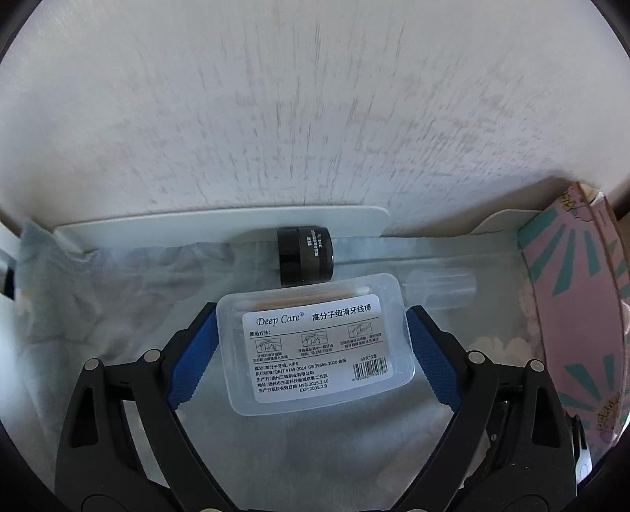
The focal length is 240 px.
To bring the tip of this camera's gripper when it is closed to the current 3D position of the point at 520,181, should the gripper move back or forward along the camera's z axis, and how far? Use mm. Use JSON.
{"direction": "forward", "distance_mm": 38}

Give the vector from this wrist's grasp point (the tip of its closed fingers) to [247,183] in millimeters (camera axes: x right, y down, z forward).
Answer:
(-42, -76, 11)

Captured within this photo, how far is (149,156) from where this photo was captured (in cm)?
10.7

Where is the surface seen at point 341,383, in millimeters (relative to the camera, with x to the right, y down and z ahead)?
(11, 57, 93)

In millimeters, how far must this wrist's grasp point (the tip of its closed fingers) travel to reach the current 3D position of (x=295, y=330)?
33

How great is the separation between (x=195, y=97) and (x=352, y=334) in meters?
0.131

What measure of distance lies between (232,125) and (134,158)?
0.064 metres

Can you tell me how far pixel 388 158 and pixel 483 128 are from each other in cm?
7.5

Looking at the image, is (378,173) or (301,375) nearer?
(301,375)

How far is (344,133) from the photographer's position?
123 mm

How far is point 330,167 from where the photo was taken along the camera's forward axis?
14.3 centimetres

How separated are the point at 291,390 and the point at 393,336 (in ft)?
0.167

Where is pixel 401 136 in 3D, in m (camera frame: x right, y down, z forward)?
(0.051, -0.068, 0.128)

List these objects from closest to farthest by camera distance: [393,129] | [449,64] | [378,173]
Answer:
1. [449,64]
2. [393,129]
3. [378,173]

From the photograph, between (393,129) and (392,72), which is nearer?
(392,72)

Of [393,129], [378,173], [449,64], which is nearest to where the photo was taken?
[449,64]

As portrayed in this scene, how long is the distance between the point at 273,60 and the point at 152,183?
3.99 inches

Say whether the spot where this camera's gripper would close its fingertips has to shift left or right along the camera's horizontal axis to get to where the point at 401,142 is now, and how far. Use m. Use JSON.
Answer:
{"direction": "right", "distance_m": 0.052}

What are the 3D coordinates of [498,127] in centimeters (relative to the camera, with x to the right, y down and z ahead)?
(12.8, -8.6, 11.8)

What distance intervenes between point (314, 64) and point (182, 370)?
136mm

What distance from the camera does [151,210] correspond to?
139mm

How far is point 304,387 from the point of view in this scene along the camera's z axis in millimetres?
92

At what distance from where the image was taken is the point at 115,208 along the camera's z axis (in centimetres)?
12.7

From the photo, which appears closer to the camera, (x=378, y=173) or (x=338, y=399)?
(x=338, y=399)

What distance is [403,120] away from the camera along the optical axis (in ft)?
0.387

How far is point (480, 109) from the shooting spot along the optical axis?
4.25 inches

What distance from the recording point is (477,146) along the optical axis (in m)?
0.134
